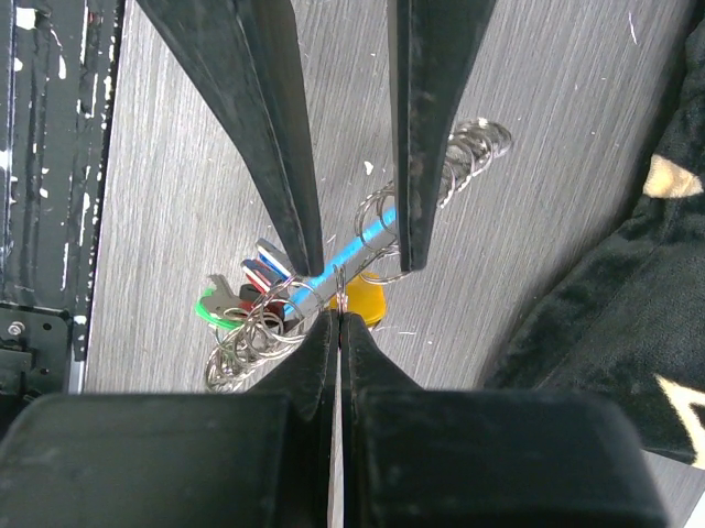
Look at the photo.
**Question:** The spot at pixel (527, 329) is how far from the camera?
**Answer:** 0.370 m.

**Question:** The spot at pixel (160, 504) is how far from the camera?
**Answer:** 0.029 m.

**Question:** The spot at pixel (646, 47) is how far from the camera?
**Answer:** 0.351 m.

